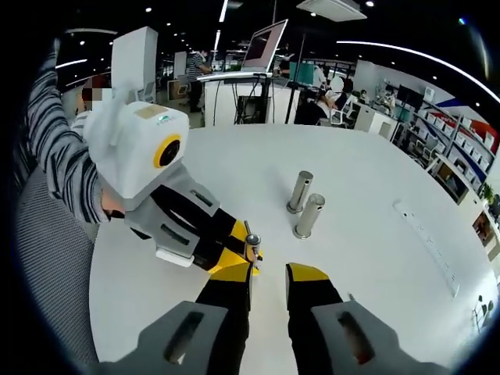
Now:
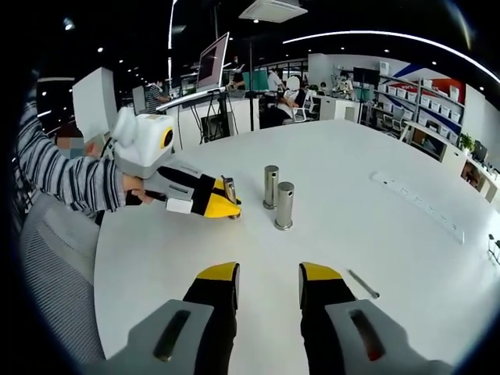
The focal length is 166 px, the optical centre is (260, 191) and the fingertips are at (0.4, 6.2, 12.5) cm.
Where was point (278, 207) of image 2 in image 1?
[302, 215]
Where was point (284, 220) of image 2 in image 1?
[304, 230]
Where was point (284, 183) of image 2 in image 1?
[316, 195]
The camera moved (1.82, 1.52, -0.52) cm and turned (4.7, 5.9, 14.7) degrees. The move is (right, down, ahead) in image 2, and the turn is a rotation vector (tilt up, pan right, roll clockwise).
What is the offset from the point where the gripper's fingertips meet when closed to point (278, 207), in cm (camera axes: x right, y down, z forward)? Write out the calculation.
Same point in image 1: (302, 215)
Lens distortion: too large to triangulate
Estimated depth ≈ 20.2 cm
Right of the camera = (x − centre x) × depth ÷ focal length = (278 − 260) × 20.2 ÷ 166 = 2.2 cm
Down from the camera = (y − centre y) × depth ÷ focal length = (207 − 191) × 20.2 ÷ 166 = 1.9 cm
Offset = (right, down, depth) − fingertips = (2.2, 1.9, 20.2) − (0.4, 6.2, 12.5) = (1.8, -4.3, 7.7) cm
Is that point where the fingertips would close? no
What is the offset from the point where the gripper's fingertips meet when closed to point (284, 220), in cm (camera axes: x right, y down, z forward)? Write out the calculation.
Same point in image 1: (304, 230)
Lens distortion: too large to triangulate
Estimated depth ≈ 21.0 cm
Right of the camera ≈ 3.2 cm
Down from the camera ≈ 3.8 cm
Offset = (right, down, depth) − fingertips = (3.2, 3.8, 21.0) − (0.4, 6.2, 12.5) = (2.8, -2.4, 8.5) cm
Is that point where the fingertips would close? no
